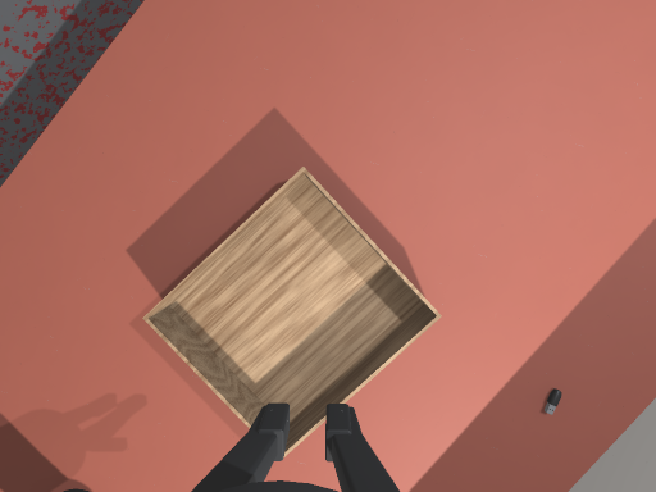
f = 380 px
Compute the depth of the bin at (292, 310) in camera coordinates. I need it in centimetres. 47 cm
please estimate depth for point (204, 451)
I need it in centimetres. 49 cm
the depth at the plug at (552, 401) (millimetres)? 470 mm
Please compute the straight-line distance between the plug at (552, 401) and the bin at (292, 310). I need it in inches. 13 in
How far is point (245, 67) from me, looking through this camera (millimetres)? 459 mm
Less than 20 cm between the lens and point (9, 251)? No
